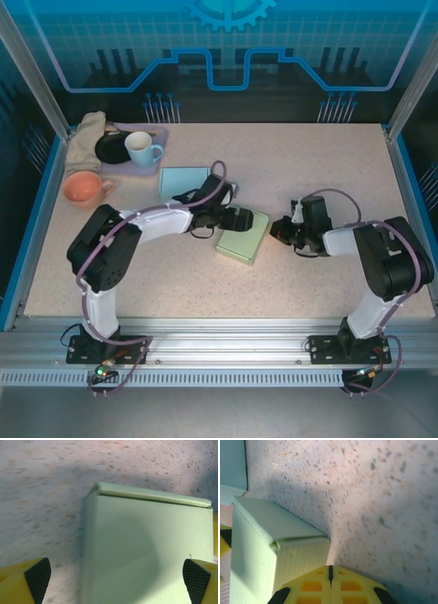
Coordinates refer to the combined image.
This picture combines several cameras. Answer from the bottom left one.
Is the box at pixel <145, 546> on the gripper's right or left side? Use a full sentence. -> To reach the box at pixel <145, 546>, the hand has to go right.
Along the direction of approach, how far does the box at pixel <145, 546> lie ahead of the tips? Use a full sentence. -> The box at pixel <145, 546> lies ahead of the gripper tips, along the gripper axis, by 0.014 m.
